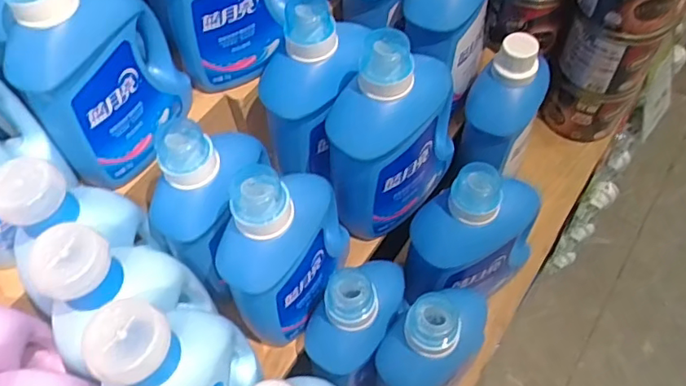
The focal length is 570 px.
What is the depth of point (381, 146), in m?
0.673
